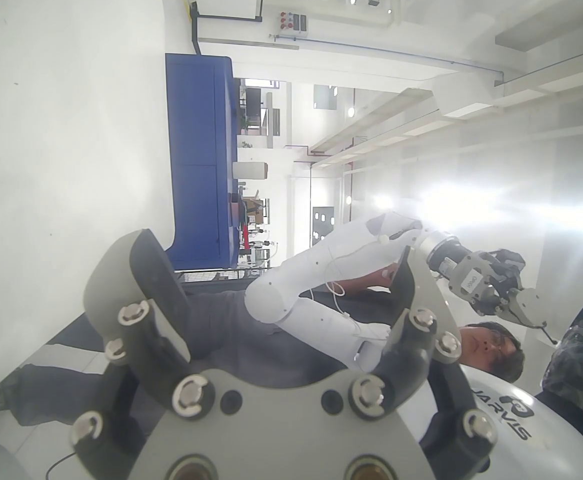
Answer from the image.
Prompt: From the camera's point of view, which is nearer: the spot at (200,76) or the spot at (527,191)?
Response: the spot at (200,76)

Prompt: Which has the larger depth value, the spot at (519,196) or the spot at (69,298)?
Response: the spot at (519,196)

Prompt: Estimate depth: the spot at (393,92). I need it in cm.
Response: roughly 485.7 cm

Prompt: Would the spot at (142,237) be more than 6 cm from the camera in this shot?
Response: yes

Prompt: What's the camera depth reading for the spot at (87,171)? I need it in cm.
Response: roughly 27.3 cm

